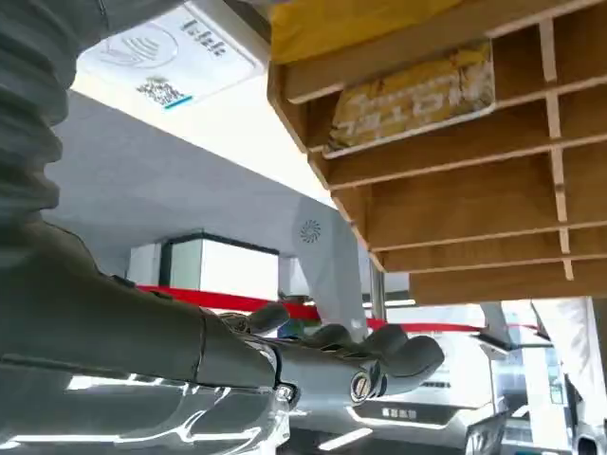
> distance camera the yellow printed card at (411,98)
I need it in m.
Its depth is about 0.129 meters.
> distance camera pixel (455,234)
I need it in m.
Its depth is about 0.206 meters.
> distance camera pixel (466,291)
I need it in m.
Its depth is about 0.250 meters.
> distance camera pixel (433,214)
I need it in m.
Its depth is about 0.215 meters.
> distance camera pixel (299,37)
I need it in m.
Its depth is about 0.167 meters.
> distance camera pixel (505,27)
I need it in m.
Its depth is about 0.122 meters.
